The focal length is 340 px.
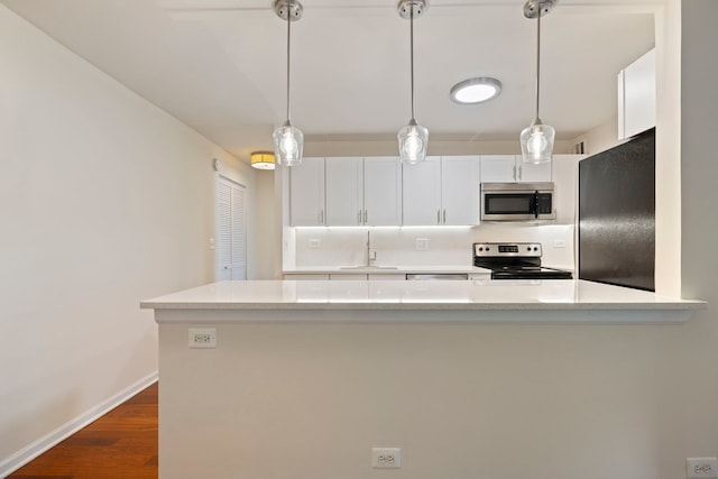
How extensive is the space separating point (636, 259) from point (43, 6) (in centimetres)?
331

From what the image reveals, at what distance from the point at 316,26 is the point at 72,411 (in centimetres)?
285

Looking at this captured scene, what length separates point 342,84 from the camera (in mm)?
2688

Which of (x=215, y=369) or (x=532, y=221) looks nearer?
(x=215, y=369)

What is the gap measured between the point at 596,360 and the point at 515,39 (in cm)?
183

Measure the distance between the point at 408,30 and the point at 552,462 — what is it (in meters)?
2.26

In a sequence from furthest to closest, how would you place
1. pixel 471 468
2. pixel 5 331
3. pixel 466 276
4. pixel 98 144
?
pixel 466 276
pixel 98 144
pixel 5 331
pixel 471 468

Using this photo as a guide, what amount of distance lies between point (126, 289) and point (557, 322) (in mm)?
2977

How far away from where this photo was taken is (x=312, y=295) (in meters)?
1.57

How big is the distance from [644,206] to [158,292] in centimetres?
357

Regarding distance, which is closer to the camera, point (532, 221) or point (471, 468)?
point (471, 468)

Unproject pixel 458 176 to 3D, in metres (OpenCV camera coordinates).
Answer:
(1.13, -0.71, 3.91)

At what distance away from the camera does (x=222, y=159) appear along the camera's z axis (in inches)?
181

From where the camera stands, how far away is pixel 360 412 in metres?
1.46

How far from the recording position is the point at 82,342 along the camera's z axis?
2.31 meters

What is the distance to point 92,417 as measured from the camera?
2.38m

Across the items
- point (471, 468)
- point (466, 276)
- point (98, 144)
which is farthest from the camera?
point (466, 276)

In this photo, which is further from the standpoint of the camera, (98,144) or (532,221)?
(532,221)

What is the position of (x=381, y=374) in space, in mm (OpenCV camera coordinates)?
(98, 571, 1460)

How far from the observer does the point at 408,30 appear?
199 centimetres

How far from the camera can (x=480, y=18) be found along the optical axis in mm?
1687

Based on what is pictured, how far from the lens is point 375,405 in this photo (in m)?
1.46

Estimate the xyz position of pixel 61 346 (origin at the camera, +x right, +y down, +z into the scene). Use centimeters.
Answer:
(-186, 66, 215)
